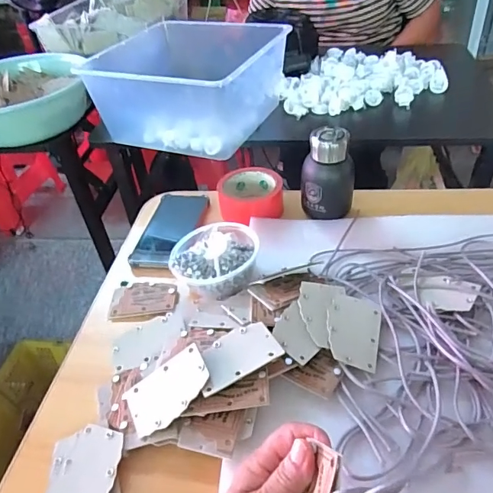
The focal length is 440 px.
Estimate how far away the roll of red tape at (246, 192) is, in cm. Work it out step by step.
Edges: (217, 195), (283, 195)
Actual span ≈ 10.1 cm
Span in the image = 283 − 217 = 66 px
Depth = focal length × actual span / span in the image = 440 × 10.1 / 66 = 67.3 cm
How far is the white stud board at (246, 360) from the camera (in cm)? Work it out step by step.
Edges: (202, 393), (282, 347)
Actual span ≈ 9.0 cm
Span in the image = √((282 − 202)² + (393 − 347)²) = 92 px
Depth = focal length × actual span / span in the image = 440 × 9.0 / 92 = 43.0 cm
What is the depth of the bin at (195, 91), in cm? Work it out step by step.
Edges: (74, 70), (283, 77)
Actual span ≈ 41.0 cm
Span in the image = √((283 − 74)² + (77 − 70)²) = 209 px
Depth = focal length × actual span / span in the image = 440 × 41.0 / 209 = 86.3 cm
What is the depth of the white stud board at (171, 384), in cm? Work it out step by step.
Edges: (132, 421), (206, 366)
Actual span ≈ 8.8 cm
Span in the image = √((206 − 132)² + (421 − 366)²) = 92 px
Depth = focal length × actual span / span in the image = 440 × 8.8 / 92 = 42.1 cm
